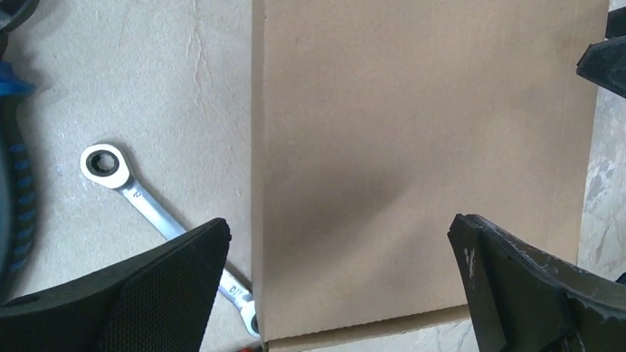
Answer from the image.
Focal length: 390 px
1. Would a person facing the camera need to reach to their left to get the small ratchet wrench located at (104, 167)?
No.
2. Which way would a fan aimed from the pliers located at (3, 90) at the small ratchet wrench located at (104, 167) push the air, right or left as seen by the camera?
Right.
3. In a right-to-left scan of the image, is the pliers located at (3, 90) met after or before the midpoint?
After.
